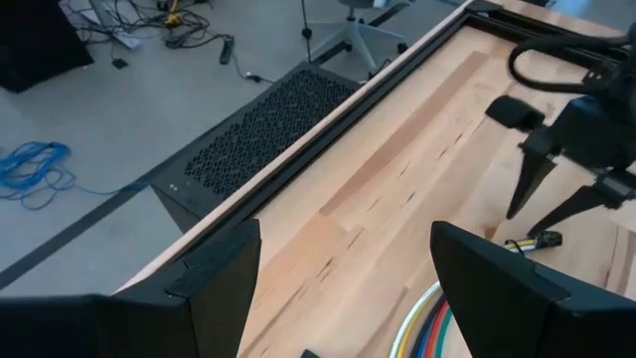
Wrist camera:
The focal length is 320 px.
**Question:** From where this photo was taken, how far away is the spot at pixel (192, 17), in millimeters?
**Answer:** 2260 mm.

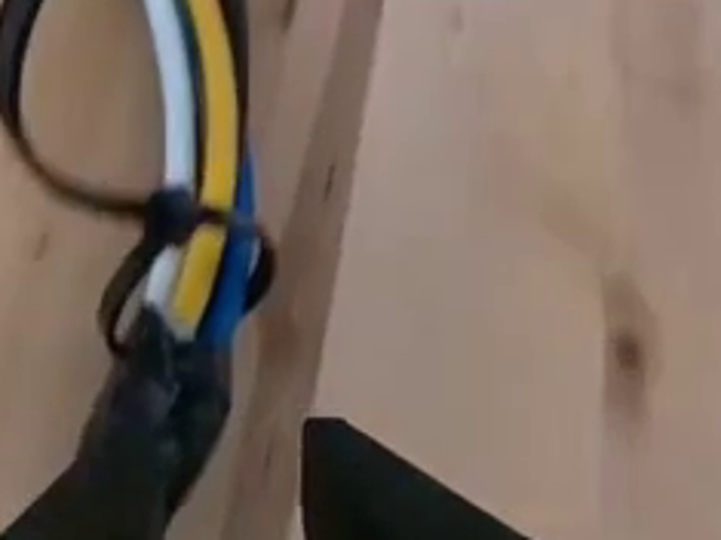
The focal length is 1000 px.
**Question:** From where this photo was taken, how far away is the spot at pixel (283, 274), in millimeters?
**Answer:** 160 mm.

